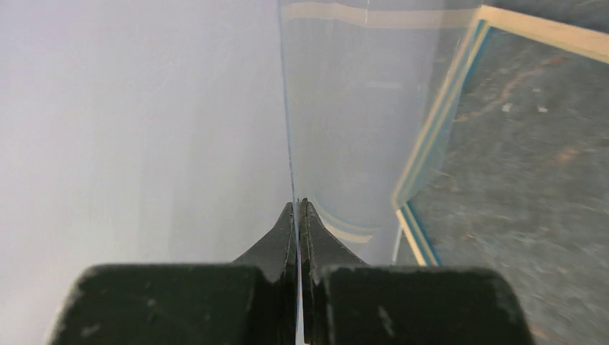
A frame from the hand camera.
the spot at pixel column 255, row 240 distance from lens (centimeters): 61.5
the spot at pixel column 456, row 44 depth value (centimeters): 45.9
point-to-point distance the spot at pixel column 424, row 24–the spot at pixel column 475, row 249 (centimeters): 34.5
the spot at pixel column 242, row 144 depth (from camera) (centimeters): 58.2
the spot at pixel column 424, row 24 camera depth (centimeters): 48.3
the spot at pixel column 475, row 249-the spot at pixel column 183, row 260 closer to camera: spot at pixel column 475, row 249
